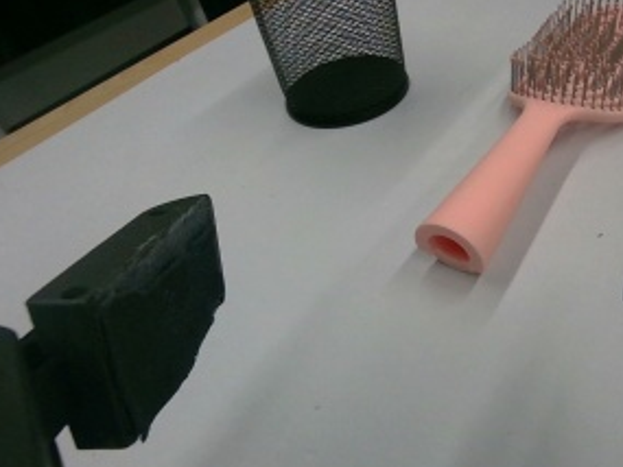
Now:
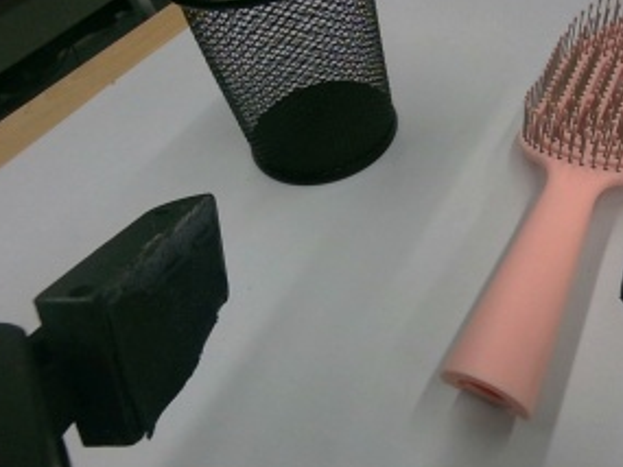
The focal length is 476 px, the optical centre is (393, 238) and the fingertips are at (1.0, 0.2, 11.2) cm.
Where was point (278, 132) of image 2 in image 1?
[310, 88]
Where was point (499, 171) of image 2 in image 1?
[490, 117]
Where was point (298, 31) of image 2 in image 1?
[334, 13]
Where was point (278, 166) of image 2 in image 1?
[306, 113]
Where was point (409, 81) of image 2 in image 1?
[424, 58]
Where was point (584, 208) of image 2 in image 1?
[549, 130]
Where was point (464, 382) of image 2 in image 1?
[435, 244]
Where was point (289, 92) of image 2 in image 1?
[322, 62]
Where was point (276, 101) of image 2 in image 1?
[311, 68]
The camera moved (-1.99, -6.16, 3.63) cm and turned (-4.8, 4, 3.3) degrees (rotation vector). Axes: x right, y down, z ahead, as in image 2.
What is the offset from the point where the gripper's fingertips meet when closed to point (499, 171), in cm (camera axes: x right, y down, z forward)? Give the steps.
In image 1: (490, 117)
Lens distortion: small
Without the rotation = (490, 117) rotated by (4.8, -4, -3.3) degrees = (450, 71)
Parallax in y = 71 - 171 = -100 px
Pixels from centre = 71 - 238 = -167 px
Depth = (focal length * move down - pixels from centre * move ahead) / parallax = (476 * (-6.16) - (-167) * 3.63) / (-100) = (-2932.16 - (-606.21)) / (-100) = -2325.95 / (-100) = 23.3 cm
Right of the camera = (x - centre x) * depth / focal length = (499 - 393) * 23.3 / 476 = 5.2 cm
Down from the camera = (y - centre y) * depth / focal length = (171 - 238) * 23.3 / 476 = -3.3 cm
Offset = (right, down, depth) - fingertips = (5.2, -3.3, 23.3) - (1.0, 0.2, 11.2) = (4.2, -3.5, 12.1) cm
Between the fingers? no
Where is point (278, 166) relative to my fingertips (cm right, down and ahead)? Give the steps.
In image 1: (306, 113)
Lens distortion: small
Without the rotation = (306, 113) rotated by (4.8, -4, -3.3) degrees = (260, 73)
Parallax in y = 73 - 166 = -93 px
Pixels from centre = 73 - 238 = -165 px
Depth = (focal length * move down - pixels from centre * move ahead) / parallax = (476 * (-6.16) - (-165) * 3.63) / (-93) = (-2932.16 - (-598.95)) / (-93) = -2333.21 / (-93) = 25.1 cm
Right of the camera = (x - centre x) * depth / focal length = (278 - 393) * 25.1 / 476 = -6.1 cm
Down from the camera = (y - centre y) * depth / focal length = (166 - 238) * 25.1 / 476 = -3.8 cm
Offset = (right, down, depth) - fingertips = (-6.1, -3.8, 25.1) - (1.0, 0.2, 11.2) = (-7.1, -4.0, 13.9) cm
Between the fingers? no
